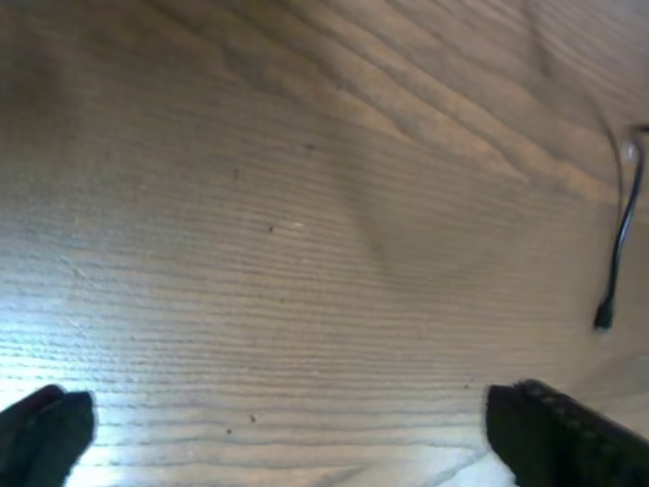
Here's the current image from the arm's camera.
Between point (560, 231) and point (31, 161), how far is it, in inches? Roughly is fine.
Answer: 12
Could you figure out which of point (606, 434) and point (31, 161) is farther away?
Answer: point (31, 161)
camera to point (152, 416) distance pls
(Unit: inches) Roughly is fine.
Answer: 8
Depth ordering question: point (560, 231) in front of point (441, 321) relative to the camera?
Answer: no
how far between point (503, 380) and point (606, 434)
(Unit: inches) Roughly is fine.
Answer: 11
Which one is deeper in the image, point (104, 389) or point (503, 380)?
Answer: point (503, 380)
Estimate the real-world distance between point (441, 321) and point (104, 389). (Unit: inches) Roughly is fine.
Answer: 7
